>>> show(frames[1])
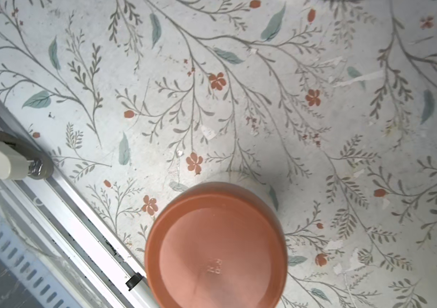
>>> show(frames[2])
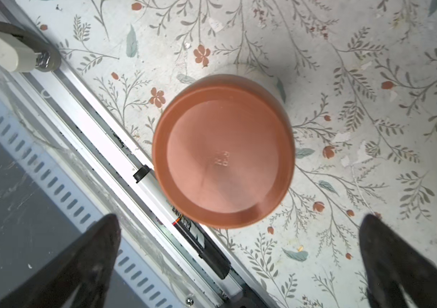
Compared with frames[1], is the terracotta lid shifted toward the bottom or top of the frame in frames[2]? top
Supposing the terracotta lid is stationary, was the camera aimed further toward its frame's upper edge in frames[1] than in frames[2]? yes
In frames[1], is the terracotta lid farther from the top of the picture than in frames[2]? yes
